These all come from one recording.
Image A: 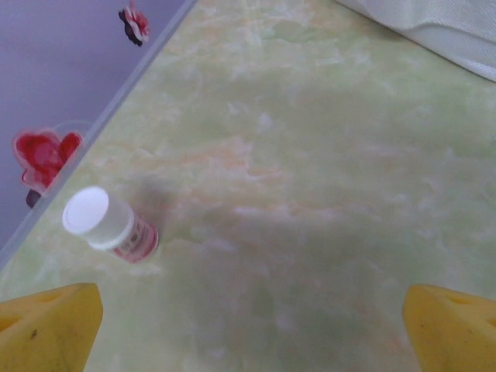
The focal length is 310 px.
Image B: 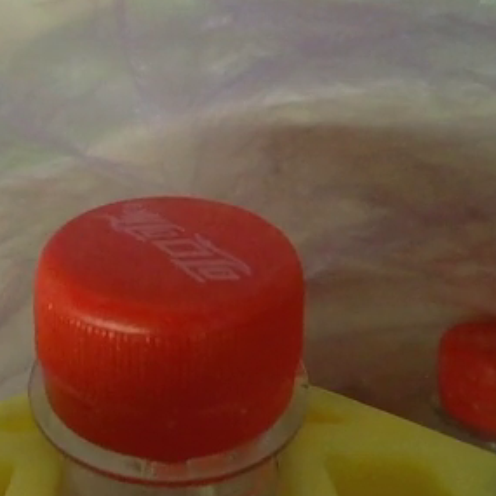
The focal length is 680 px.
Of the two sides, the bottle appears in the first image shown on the left.
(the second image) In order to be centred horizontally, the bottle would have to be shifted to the right.
